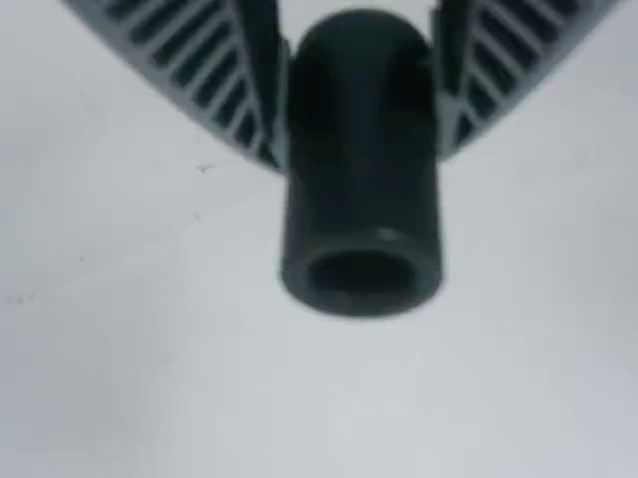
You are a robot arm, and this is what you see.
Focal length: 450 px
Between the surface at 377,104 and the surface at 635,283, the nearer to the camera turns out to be the surface at 377,104.
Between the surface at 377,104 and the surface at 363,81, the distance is 0.5 cm.
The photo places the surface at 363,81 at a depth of 7.6 cm.
